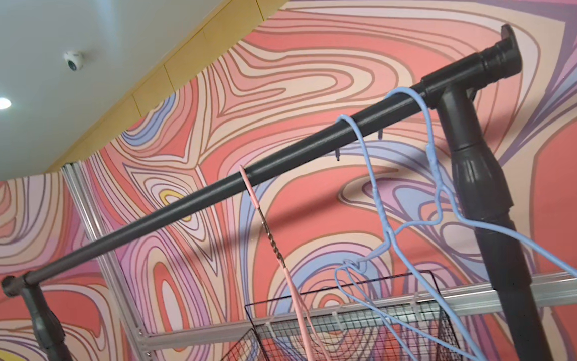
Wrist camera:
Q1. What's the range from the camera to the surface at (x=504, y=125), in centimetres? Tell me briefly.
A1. Seen from the camera, the surface at (x=504, y=125) lies at a depth of 45.2 cm.

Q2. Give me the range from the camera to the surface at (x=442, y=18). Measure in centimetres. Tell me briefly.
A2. The estimated depth of the surface at (x=442, y=18) from the camera is 46.1 cm.

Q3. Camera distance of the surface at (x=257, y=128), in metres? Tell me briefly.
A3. The range from the camera to the surface at (x=257, y=128) is 0.641 m.

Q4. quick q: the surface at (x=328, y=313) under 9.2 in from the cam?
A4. No.

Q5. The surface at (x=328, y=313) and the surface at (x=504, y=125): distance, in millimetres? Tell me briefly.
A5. Measured in 3D, the distance from the surface at (x=328, y=313) to the surface at (x=504, y=125) is 371 mm.

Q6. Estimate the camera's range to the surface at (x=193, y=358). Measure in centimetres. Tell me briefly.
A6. From the viewpoint of this photo, the surface at (x=193, y=358) is 83.5 cm away.

